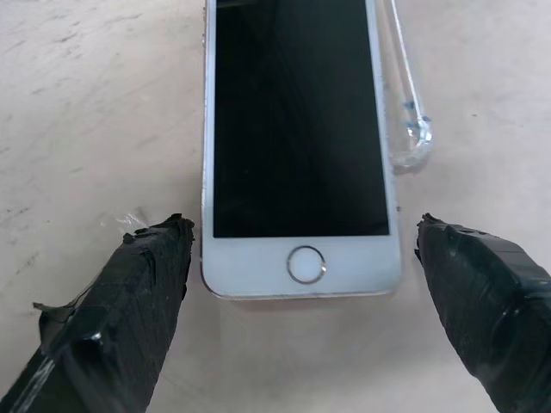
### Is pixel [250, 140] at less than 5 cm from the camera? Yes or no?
no

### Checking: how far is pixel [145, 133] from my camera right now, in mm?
113 mm

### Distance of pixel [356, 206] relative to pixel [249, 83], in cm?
4.8 cm

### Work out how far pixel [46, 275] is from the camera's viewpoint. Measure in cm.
10.1 cm

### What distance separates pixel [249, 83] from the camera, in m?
0.102 m

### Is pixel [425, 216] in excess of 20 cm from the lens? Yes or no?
no

